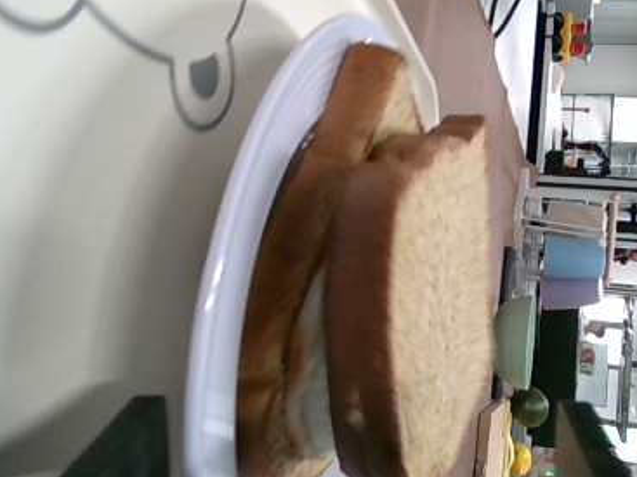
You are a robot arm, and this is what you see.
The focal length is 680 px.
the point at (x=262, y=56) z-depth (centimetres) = 24
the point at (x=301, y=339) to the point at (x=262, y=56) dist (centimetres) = 10
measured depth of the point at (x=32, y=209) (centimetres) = 15
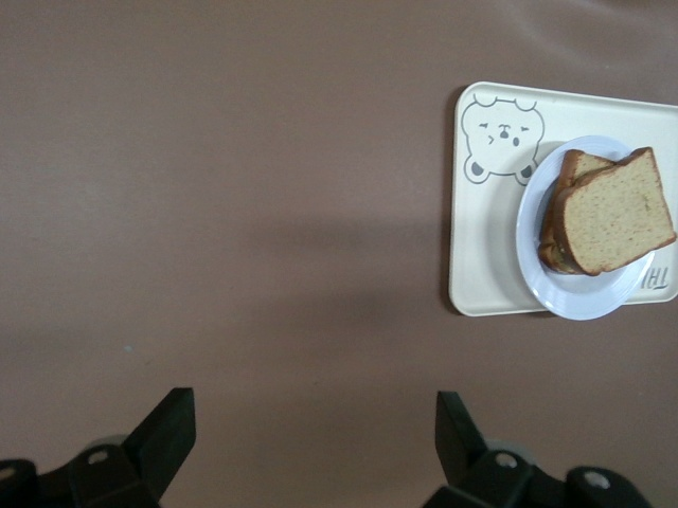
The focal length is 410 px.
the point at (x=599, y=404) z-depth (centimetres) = 57
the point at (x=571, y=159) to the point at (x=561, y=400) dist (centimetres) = 32
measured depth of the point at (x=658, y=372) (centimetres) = 60
